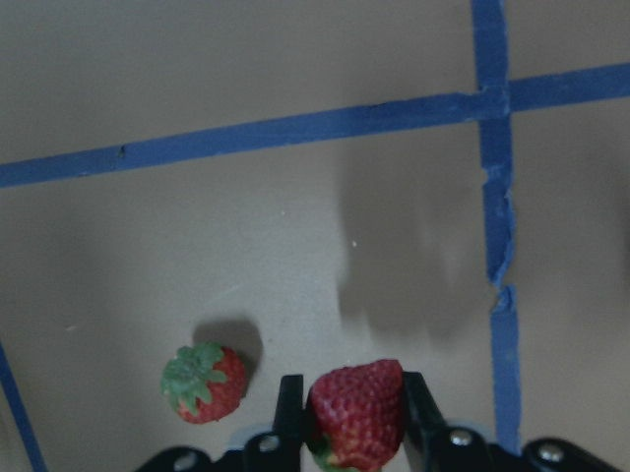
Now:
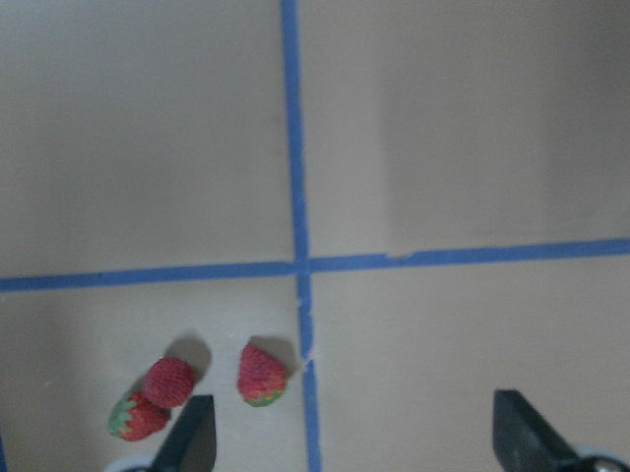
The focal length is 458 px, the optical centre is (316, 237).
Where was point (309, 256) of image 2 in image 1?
[511, 75]
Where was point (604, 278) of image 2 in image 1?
out of view
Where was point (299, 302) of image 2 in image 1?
[487, 174]
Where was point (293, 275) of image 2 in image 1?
[475, 120]
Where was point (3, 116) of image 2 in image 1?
out of view
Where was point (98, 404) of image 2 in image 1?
[147, 361]
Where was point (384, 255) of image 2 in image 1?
out of view
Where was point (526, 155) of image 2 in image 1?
out of view
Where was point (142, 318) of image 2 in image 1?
[200, 221]
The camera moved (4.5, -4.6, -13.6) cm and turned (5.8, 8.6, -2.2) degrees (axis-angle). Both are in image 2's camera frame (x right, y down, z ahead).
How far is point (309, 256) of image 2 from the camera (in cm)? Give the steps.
In image 1: (511, 75)
Lens distortion: small
With the camera's turn undone = (511, 75) rotated by (-5.8, -8.6, 2.2) degrees = (435, 138)
Parallax in x = 435 - 309 = 126 px
Pixels from centre = 435 - 316 = 119 px
Depth = (focal length · move right - pixels from centre · move ahead) / parallax = (458 · 4.5 - 119 · (-13.6)) / 126 = (2061 - (-1618.4)) / 126 = 3679.4 / 126 = 29.2 cm
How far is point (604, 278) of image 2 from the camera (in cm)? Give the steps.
In image 1: out of view, so can't triangulate
Depth by eye ≈ 27.7 cm
